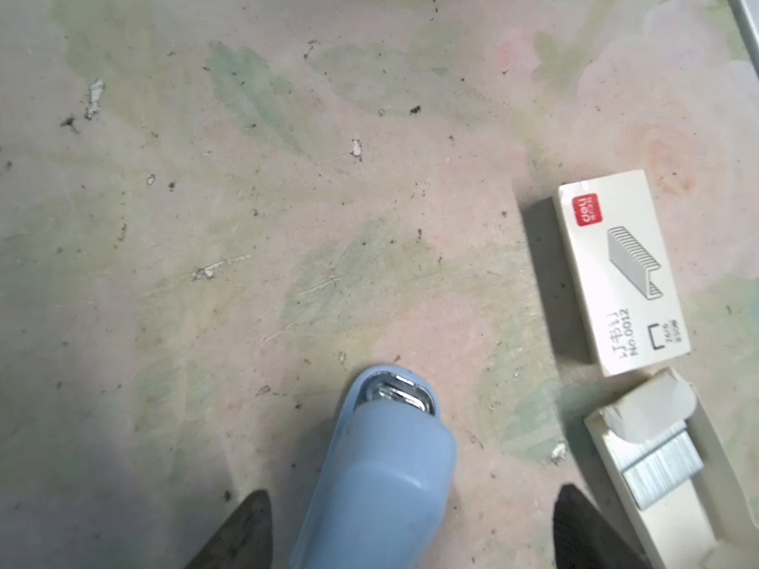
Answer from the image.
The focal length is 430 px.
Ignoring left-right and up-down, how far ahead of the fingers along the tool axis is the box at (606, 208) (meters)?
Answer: 0.061 metres or so.
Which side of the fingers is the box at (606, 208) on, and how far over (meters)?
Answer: 0.062 metres right, approximately.
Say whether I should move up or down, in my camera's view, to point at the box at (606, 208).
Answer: Up, in the image.
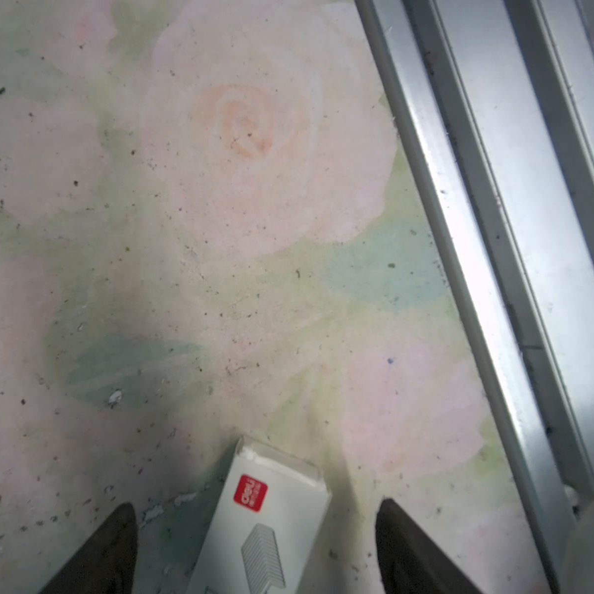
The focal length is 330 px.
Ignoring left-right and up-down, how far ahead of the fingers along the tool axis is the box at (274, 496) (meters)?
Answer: 0.005 metres or so.
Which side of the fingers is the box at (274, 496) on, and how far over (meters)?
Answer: 0.007 metres right, approximately.
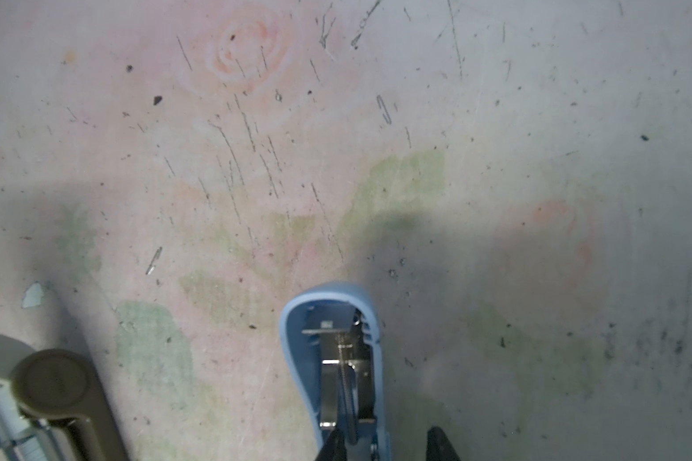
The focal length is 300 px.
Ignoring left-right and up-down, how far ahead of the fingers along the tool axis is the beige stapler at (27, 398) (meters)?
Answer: 0.017 metres or so.
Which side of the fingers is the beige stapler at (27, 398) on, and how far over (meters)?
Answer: 0.125 metres left, approximately.
